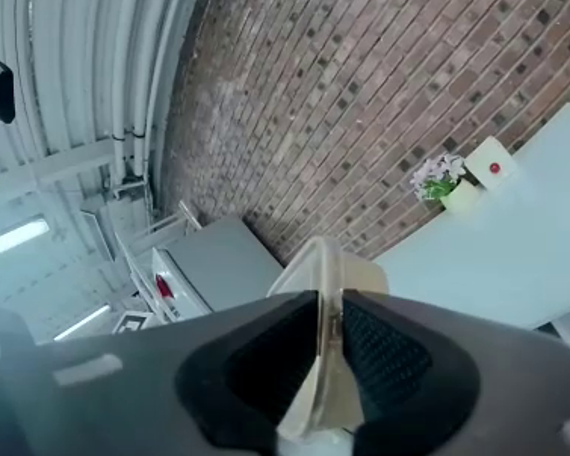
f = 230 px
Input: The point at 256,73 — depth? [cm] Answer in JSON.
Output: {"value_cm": 92.5}
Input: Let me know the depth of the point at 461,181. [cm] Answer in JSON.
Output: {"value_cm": 51.6}
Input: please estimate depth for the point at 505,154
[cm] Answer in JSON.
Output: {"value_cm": 39.3}
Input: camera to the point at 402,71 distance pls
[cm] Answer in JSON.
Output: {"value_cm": 55.8}
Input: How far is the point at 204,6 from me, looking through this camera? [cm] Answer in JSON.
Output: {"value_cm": 91.5}
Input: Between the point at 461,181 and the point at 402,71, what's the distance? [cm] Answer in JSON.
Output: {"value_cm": 40.7}
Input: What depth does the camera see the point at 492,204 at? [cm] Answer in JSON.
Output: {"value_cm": 42.4}
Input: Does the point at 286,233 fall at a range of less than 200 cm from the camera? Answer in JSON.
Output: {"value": true}
